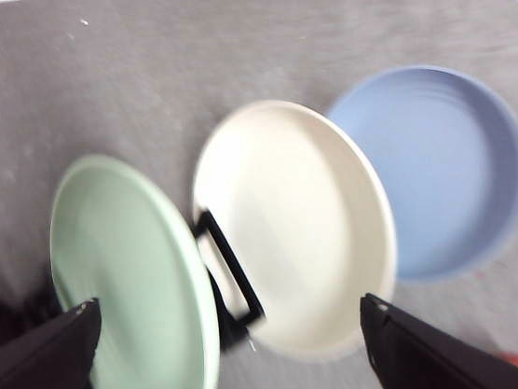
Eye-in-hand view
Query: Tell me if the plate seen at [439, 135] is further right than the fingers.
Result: Yep.
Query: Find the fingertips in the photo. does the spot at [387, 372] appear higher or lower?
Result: Lower.
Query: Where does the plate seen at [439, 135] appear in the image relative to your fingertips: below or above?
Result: Above.
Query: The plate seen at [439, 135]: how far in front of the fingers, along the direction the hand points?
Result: About 11.2 inches.
